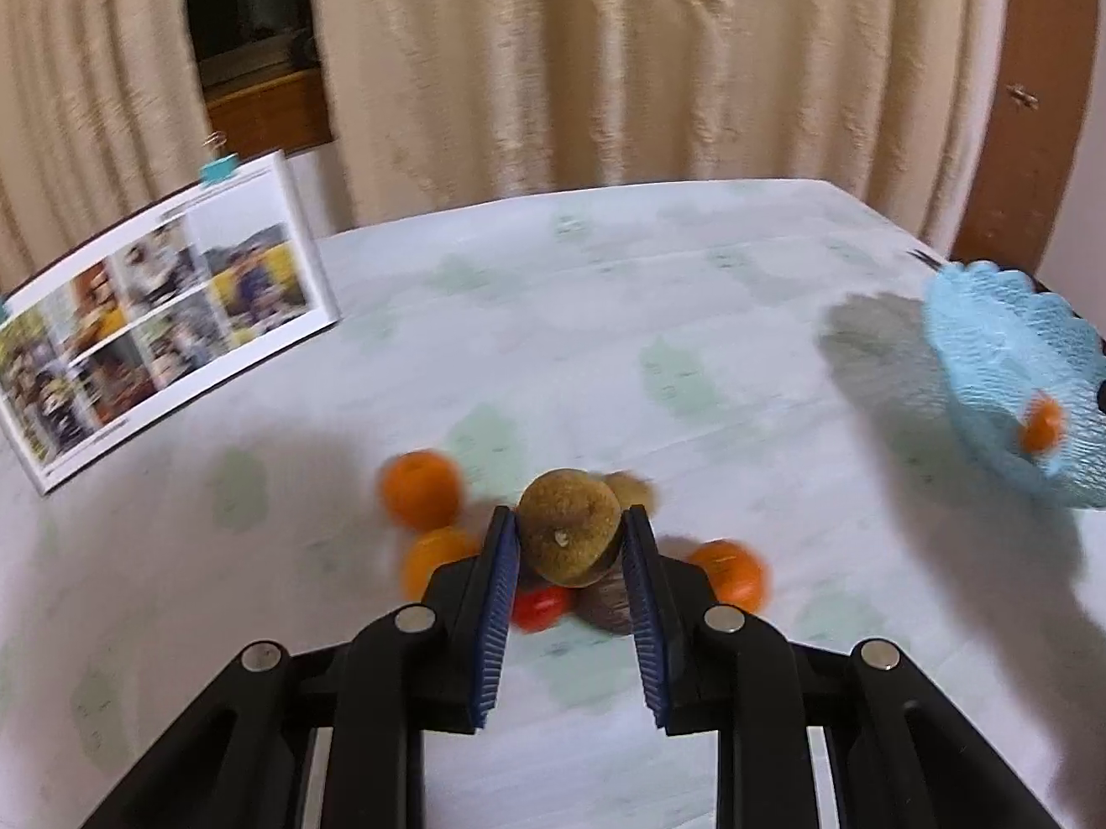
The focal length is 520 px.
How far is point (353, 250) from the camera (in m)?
0.42
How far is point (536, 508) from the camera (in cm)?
11.5
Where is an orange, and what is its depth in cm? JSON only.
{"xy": [417, 485], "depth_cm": 22.7}
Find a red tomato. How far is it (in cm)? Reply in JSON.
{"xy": [543, 606], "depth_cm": 19.2}
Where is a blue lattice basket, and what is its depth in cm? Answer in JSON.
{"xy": [1005, 341], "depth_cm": 30.6}
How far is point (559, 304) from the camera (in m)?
0.38
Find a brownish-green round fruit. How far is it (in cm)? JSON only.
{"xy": [567, 508], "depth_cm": 11.3}
